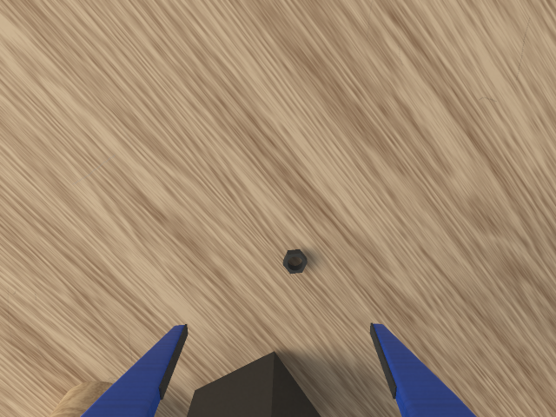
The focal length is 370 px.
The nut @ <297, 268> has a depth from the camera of 17cm.
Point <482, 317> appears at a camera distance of 18cm.
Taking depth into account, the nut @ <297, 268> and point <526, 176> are 11cm apart.
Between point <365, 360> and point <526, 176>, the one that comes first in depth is point <526, 176>.
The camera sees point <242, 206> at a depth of 16cm.
